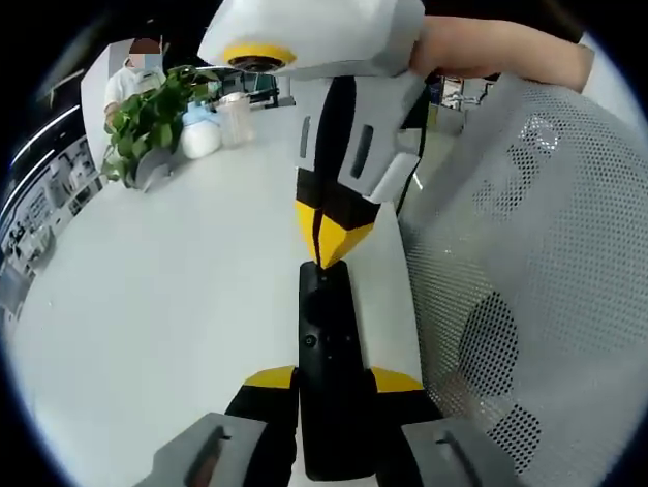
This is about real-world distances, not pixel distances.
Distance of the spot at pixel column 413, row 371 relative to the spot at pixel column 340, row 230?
That's roughly 10.1 centimeters.
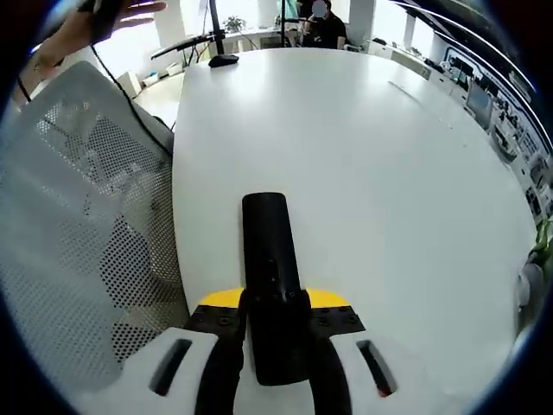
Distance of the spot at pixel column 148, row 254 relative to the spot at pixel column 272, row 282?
That's roughly 11.8 centimeters.
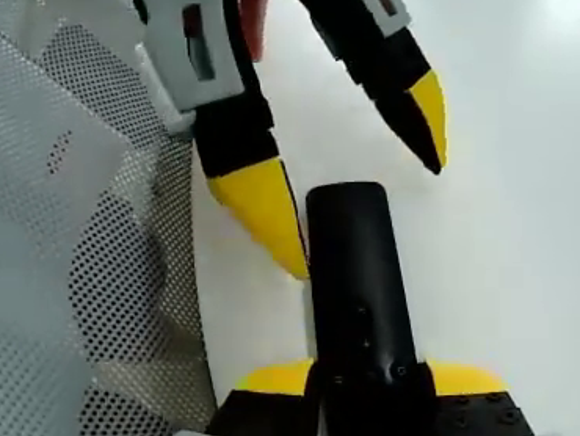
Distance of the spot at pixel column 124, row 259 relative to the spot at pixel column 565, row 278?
That's roughly 22.0 centimeters.
